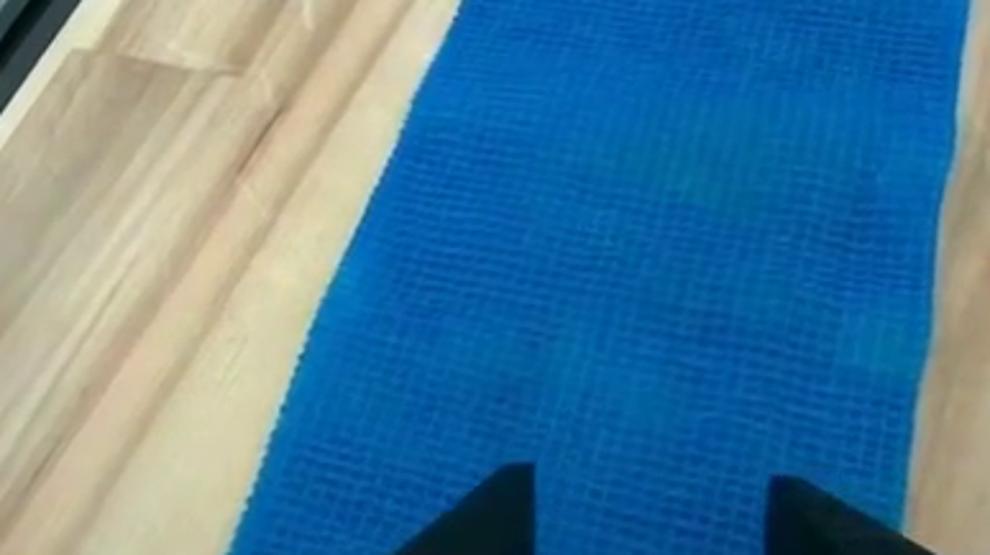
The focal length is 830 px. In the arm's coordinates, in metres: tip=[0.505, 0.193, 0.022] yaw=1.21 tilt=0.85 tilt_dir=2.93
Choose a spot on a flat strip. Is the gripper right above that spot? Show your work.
Flat strip: at (651, 359)
Where the gripper would land: (667, 535)
Offset right in the picture ≈ -0.001 m
Offset up in the picture ≈ 0.028 m
Picture right, in the arm's axes = (cos(yaw), sin(yaw)) = (cos(1.21), sin(1.21)) = (0.353, 0.936)
Picture up, in the arm's axes = (-sin(yaw), cos(yaw)) = (-0.936, 0.353)
Move = offset right × picture right + offset up × picture up = -0.001 × (0.353, 0.936) + 0.028 × (-0.936, 0.353) = (-0.027, 0.009) m
Goal = tip + move = (0.505, 0.193) + (-0.027, 0.009) = (0.478, 0.202) m
Length of the move = √((-0.027)² + 0.009²) = 0.028 m
Lined up (within 0.02 m)? 0.028 ≥ 0.02, so no
